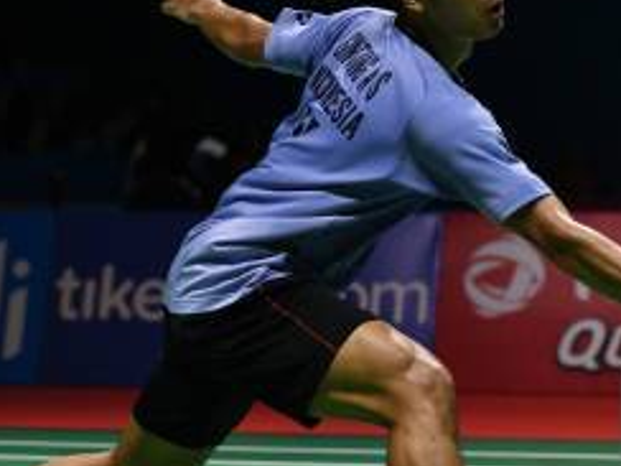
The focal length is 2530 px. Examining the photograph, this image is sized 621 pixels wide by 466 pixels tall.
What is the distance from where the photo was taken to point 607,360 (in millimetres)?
13101

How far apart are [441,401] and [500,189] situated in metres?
0.48

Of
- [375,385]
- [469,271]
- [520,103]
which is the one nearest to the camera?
[375,385]

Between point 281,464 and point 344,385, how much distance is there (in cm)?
489

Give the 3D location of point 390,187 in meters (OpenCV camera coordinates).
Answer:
(0.17, -0.10, 5.43)

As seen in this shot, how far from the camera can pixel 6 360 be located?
45.8 ft

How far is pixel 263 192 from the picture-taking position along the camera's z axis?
5.57 meters

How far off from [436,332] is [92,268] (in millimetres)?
1957

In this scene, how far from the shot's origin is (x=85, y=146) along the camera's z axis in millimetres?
19398

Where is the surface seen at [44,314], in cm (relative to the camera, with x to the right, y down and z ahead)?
(-145, 45, 1398)

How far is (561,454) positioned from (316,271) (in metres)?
5.20

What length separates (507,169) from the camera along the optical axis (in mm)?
5185

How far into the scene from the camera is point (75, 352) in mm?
13902

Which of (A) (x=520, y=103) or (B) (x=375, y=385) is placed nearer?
(B) (x=375, y=385)

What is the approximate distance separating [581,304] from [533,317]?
0.27 m

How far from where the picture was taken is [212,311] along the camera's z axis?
18.2 ft

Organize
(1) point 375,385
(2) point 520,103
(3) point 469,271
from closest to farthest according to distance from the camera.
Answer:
(1) point 375,385 < (3) point 469,271 < (2) point 520,103

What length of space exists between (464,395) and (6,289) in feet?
8.64

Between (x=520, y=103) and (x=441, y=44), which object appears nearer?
(x=441, y=44)

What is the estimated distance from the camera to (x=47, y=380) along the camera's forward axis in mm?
13895

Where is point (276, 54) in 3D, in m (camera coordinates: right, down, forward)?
(-0.08, -0.42, 5.96)

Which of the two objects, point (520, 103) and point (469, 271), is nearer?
point (469, 271)

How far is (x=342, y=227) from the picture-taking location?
5516 millimetres
